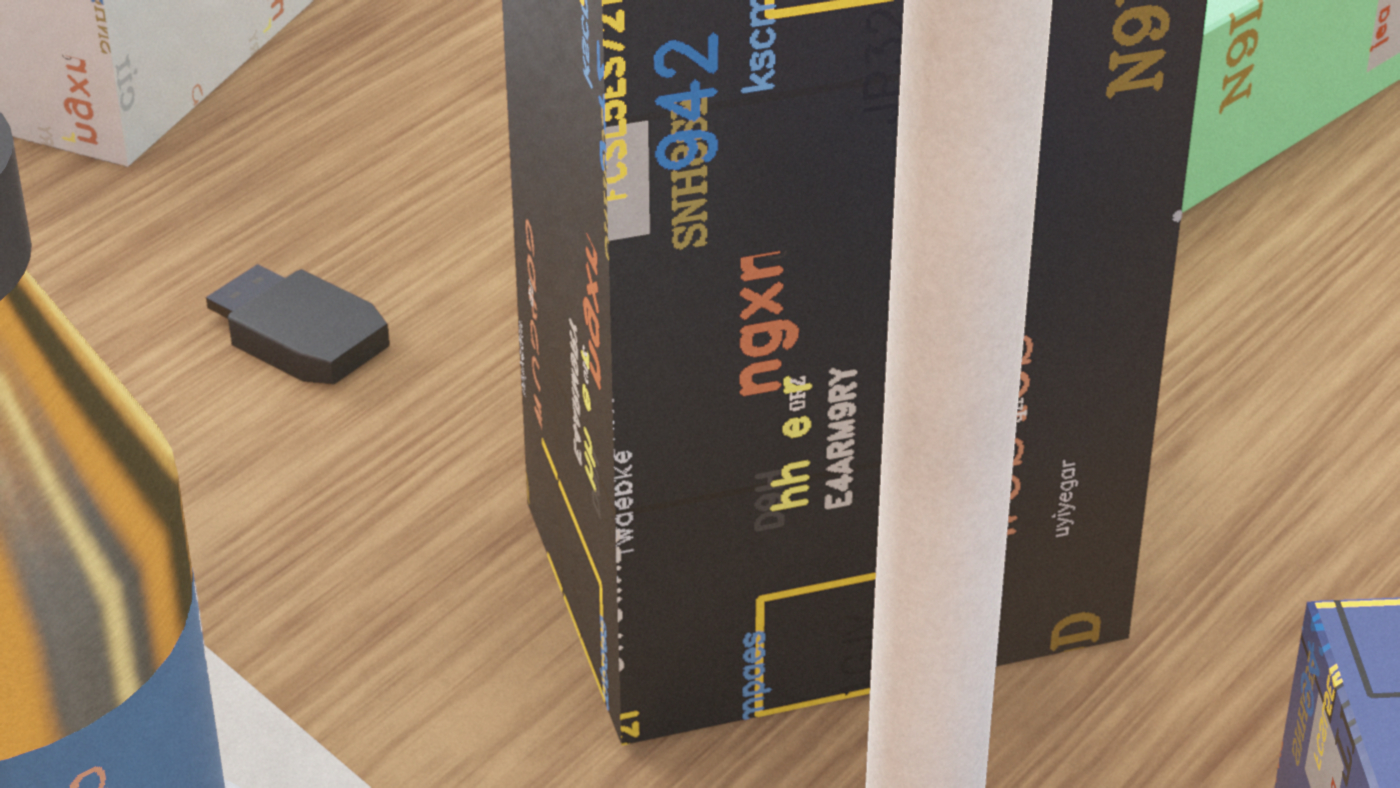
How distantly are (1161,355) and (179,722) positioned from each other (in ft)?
0.582

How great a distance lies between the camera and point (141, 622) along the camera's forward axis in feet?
1.005

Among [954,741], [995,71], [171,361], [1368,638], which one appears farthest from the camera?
[171,361]

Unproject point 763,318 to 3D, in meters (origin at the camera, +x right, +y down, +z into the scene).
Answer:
(0.009, -0.011, 0.406)

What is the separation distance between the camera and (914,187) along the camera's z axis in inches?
10.11

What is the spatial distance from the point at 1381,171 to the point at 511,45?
0.227 m

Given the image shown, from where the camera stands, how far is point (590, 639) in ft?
1.506

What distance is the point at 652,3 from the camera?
0.369 m

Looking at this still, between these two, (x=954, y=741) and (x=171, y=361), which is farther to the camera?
(x=171, y=361)

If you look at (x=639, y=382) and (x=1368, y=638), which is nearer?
(x=1368, y=638)

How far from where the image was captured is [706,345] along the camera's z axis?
0.405 m

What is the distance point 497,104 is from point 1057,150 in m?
0.224

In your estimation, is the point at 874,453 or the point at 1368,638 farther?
the point at 874,453

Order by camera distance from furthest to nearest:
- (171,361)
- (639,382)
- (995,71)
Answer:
1. (171,361)
2. (639,382)
3. (995,71)

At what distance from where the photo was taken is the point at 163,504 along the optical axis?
0.309 m

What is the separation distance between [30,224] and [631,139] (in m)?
0.226

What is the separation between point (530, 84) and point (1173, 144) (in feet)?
0.316

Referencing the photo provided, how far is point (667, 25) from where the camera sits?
0.371 meters

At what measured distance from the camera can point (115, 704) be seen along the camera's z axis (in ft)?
1.008

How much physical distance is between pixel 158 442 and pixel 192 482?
191 millimetres

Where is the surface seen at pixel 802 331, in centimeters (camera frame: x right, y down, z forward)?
(1.5, -0.9, 40.9)

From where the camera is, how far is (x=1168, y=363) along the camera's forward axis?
1.741 feet

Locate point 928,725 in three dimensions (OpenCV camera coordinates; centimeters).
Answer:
(2.4, 3.5, 29.5)
